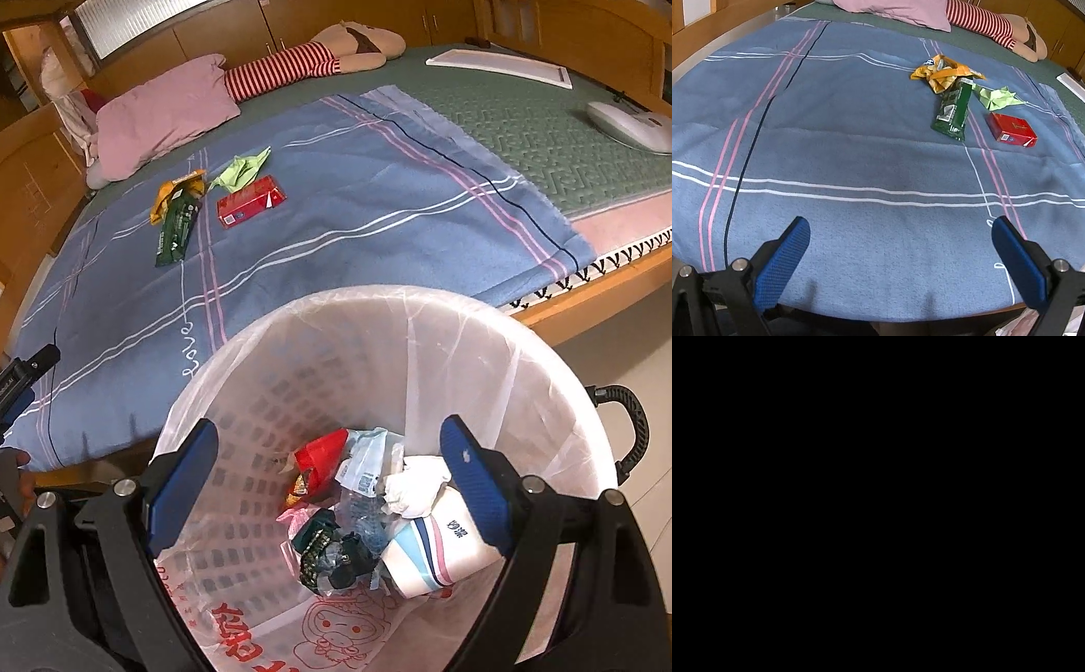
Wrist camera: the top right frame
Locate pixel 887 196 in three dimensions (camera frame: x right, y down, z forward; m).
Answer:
(0.009, 0.030, 0.237)

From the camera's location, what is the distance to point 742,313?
1.84 inches

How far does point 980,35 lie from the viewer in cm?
89.4

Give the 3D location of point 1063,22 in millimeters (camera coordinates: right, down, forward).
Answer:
(1329, -1052, 930)

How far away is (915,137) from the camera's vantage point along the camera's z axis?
302 mm

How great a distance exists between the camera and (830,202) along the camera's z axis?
0.725ft

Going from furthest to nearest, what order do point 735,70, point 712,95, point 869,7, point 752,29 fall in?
1. point 869,7
2. point 752,29
3. point 735,70
4. point 712,95

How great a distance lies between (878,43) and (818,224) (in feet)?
1.556

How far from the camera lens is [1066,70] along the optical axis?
1.156 meters

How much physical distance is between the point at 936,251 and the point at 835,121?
20.5cm

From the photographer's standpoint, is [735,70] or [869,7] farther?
[869,7]

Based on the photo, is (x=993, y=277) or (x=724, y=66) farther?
(x=724, y=66)

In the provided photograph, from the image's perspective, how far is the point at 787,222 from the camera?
199 millimetres

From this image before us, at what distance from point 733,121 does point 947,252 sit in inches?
11.91

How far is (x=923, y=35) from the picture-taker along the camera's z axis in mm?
639

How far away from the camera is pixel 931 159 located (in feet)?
0.923

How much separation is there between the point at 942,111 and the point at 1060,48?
1692 millimetres

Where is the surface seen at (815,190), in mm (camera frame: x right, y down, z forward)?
(-65, 24, 225)

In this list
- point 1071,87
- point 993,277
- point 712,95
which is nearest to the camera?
point 993,277

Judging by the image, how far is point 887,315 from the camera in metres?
0.168

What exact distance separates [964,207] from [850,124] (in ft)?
0.593

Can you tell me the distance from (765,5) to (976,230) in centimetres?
80.0

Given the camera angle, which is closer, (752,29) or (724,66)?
(724,66)
